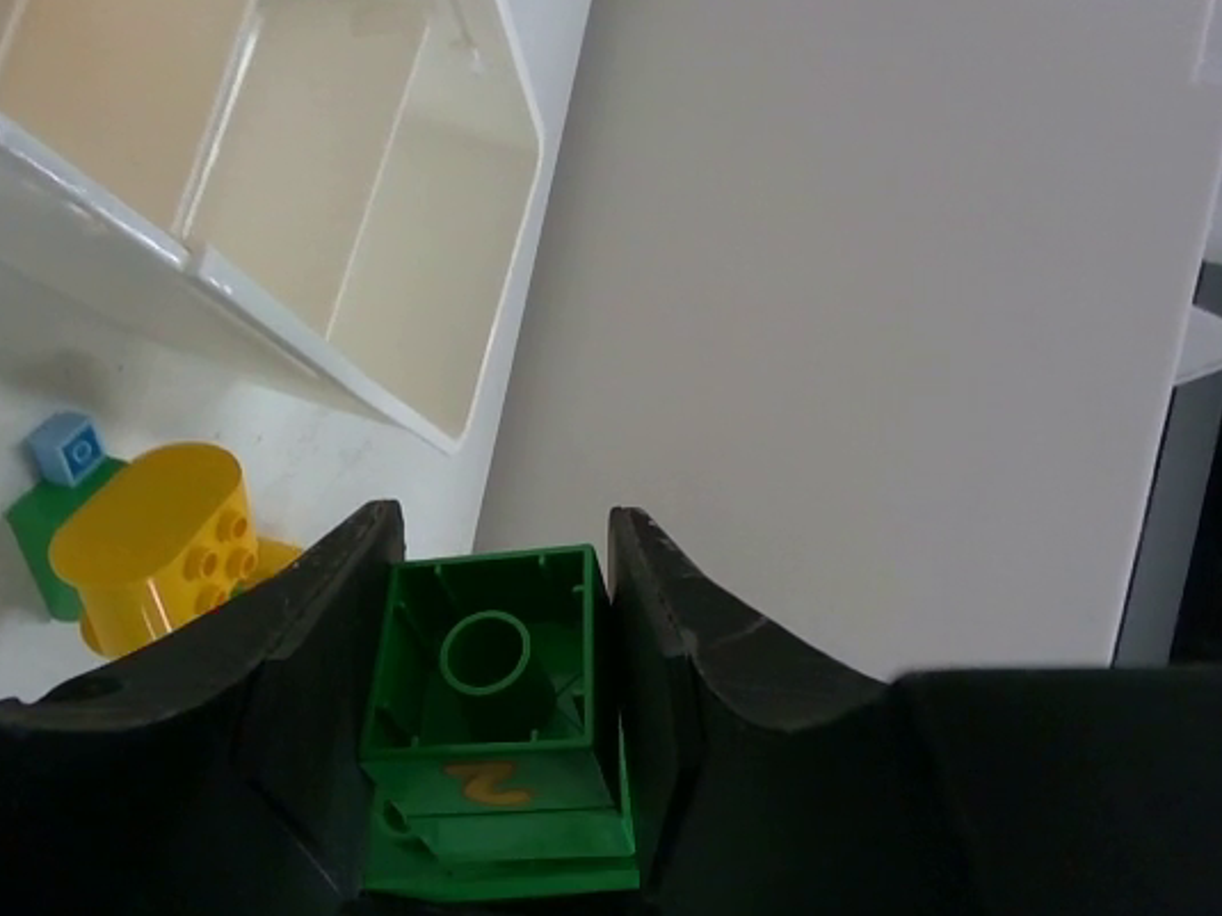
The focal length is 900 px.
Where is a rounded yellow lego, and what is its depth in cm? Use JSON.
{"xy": [161, 549], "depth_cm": 24.6}
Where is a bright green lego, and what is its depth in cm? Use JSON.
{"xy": [499, 652], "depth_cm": 13.2}
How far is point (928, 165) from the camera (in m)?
0.760
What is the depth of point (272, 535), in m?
0.416
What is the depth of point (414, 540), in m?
0.621
